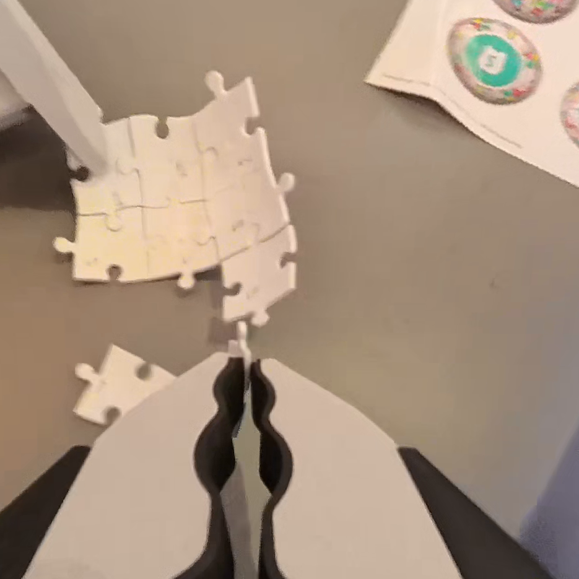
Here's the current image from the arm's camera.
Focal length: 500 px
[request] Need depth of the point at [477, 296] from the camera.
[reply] 20.8 cm.
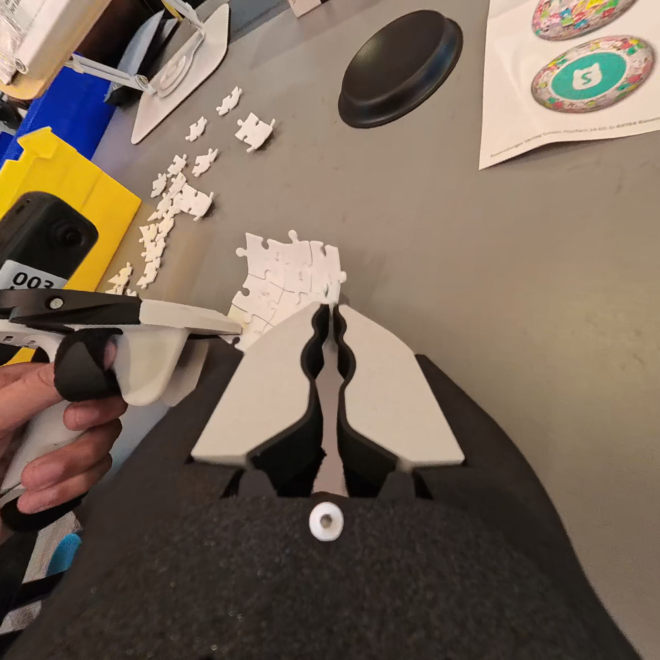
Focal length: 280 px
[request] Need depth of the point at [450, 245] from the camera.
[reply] 14.8 cm.
